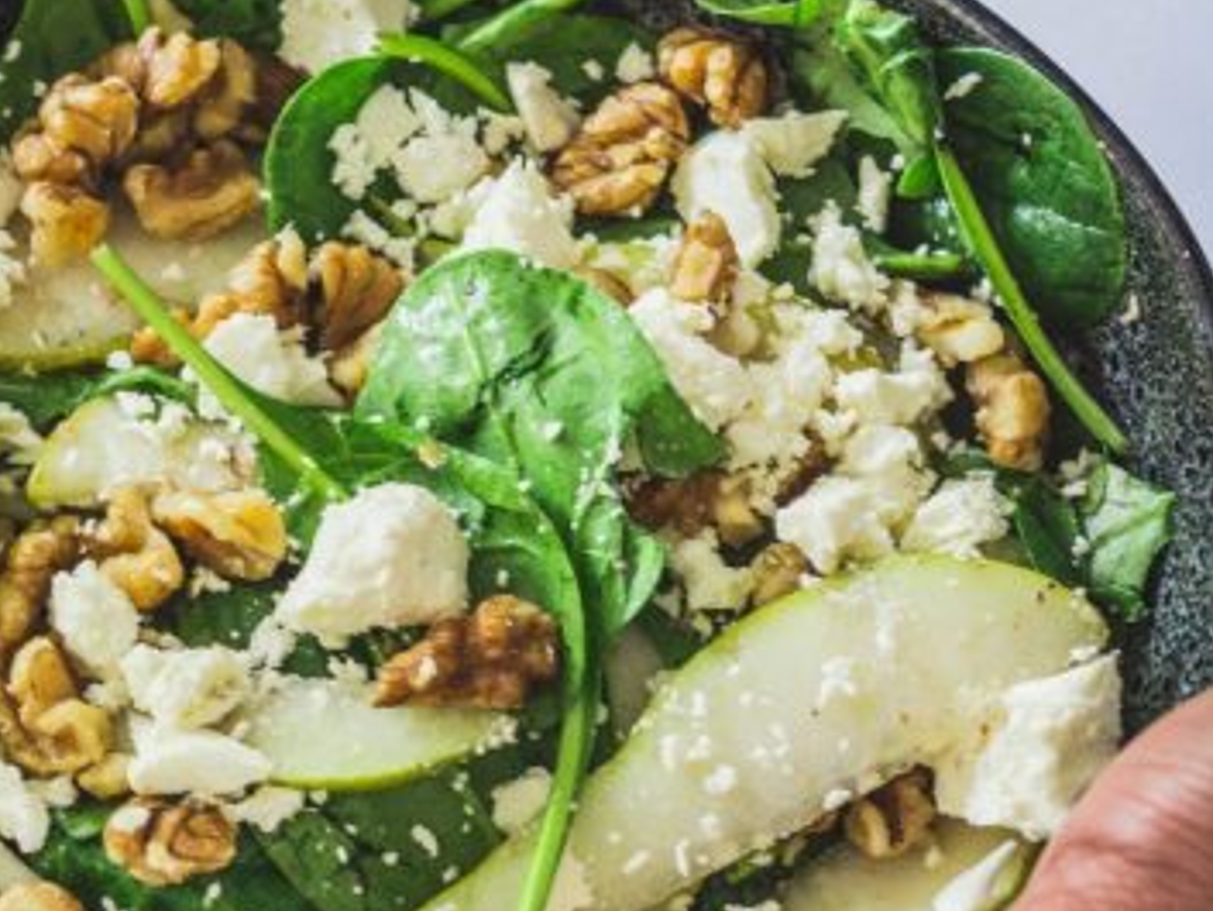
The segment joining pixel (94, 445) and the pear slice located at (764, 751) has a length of 0.090 meters.
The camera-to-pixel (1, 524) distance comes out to 0.638 meters.
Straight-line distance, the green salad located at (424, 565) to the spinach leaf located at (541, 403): 0.026 meters.
